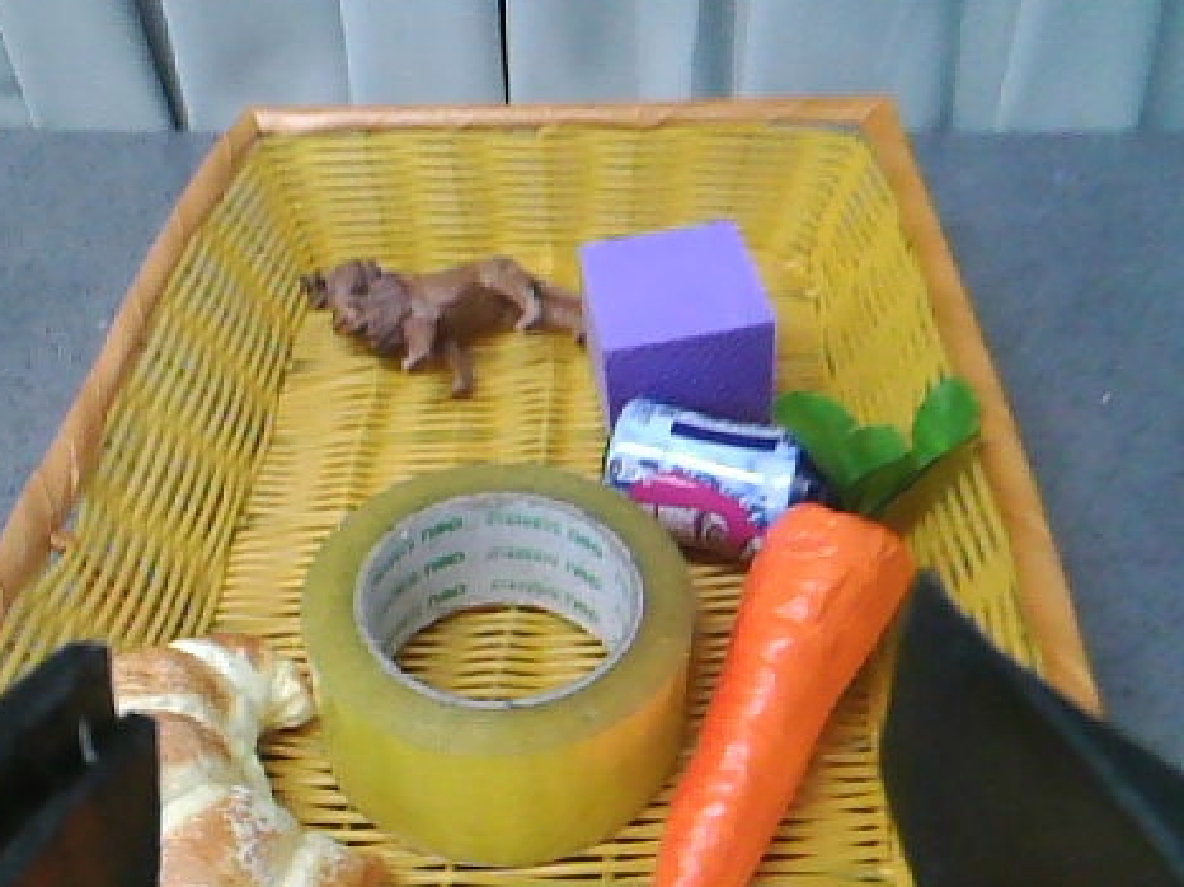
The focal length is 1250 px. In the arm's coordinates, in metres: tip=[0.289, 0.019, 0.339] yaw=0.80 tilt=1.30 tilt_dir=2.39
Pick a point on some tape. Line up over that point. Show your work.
Tape: at (473, 778)
Going straight down, the gripper lands: below the picture
Gap right in the picture ≈ -0.021 m
Gap up in the picture ≈ 0.118 m
Picture right, in the arm's axes = (cos(yaw), sin(yaw)) = (cos(0.80), sin(0.80)) = (0.697, 0.717)
Picture up, in the arm's axes = (-sin(yaw), cos(yaw)) = (-0.717, 0.697)
Move = gap right * picture right + gap up * picture up = -0.021 * (0.697, 0.717) + 0.118 * (-0.717, 0.697) = (-0.099, 0.067) m
New position = tip + move = (0.289, 0.019) + (-0.099, 0.067) = (0.190, 0.086) m
Distance to move = sqrt((-0.099)^2 + 0.067^2) = 0.120 m
Already lined up (within 0.02 m)? 0.120 >= 0.02, so no
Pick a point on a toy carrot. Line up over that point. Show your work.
Toy carrot: at (829, 575)
Going straight down, the gripper lands: below the picture
Gap right in the picture ≈ 0.077 m
Gap up in the picture ≈ 0.170 m
Picture right, in the arm's axes = (cos(yaw), sin(yaw)) = (cos(0.80), sin(0.80)) = (0.697, 0.717)
Picture up, in the arm's axes = (-sin(yaw), cos(yaw)) = (-0.717, 0.697)
Move = gap right * picture right + gap up * picture up = 0.077 * (0.697, 0.717) + 0.170 * (-0.717, 0.697) = (-0.068, 0.174) m
New position = tip + move = (0.289, 0.019) + (-0.068, 0.174) = (0.221, 0.193) m
Distance to move = sqrt((-0.068)^2 + 0.174^2) = 0.187 m
Already lined up (within 0.02 m)? 0.187 >= 0.02, so no
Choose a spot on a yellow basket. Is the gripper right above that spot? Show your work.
Yellow basket: at (229, 428)
Going straight down, the gripper lands: below the picture
Gap right in the picture ≈ -0.115 m
Gap up in the picture ≈ 0.291 m
Picture right, in the arm's axes = (cos(yaw), sin(yaw)) = (cos(0.80), sin(0.80)) = (0.697, 0.717)
Picture up, in the arm's axes = (-sin(yaw), cos(yaw)) = (-0.717, 0.697)
Move = gap right * picture right + gap up * picture up = -0.115 * (0.697, 0.717) + 0.291 * (-0.717, 0.697) = (-0.289, 0.120) m
New position = tip + move = (0.289, 0.019) + (-0.289, 0.120) = (0.000, 0.139) m
Distance to move = sqrt((-0.289)^2 + 0.120^2) = 0.313 m
Lined up (within 0.02 m)? 0.313 >= 0.02, so no
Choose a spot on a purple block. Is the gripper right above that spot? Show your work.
Purple block: at (677, 301)
Going straight down, the gripper lands: below the picture
Gap right in the picture ≈ 0.052 m
Gap up in the picture ≈ 0.291 m
Picture right, in the arm's axes = (cos(yaw), sin(yaw)) = (cos(0.80), sin(0.80)) = (0.697, 0.717)
Picture up, in the arm's axes = (-sin(yaw), cos(yaw)) = (-0.717, 0.697)
Move = gap right * picture right + gap up * picture up = 0.052 * (0.697, 0.717) + 0.291 * (-0.717, 0.697) = (-0.172, 0.240) m
New position = tip + move = (0.289, 0.019) + (-0.172, 0.240) = (0.117, 0.259) m
Distance to move = sqrt((-0.172)^2 + 0.240^2) = 0.295 m
Lined up (within 0.02 m)? 0.295 >= 0.02, so no
